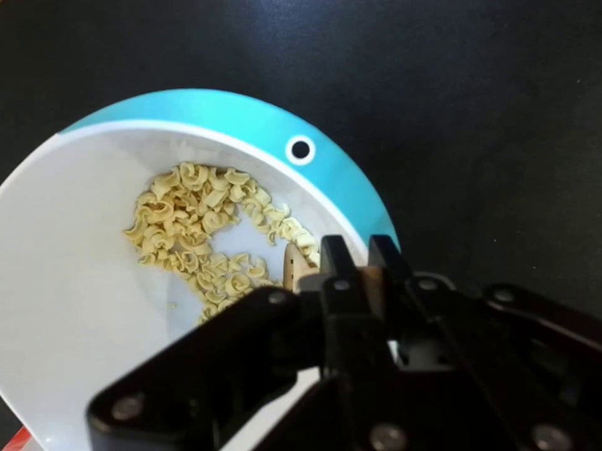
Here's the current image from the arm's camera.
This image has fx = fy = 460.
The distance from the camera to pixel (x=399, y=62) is 14.5 inches.
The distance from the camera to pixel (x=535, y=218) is 15.7 inches.
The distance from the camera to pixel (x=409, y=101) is 14.9 inches.
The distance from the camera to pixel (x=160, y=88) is 15.8 inches.
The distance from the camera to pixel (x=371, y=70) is 14.7 inches.
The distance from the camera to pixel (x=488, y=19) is 13.9 inches.
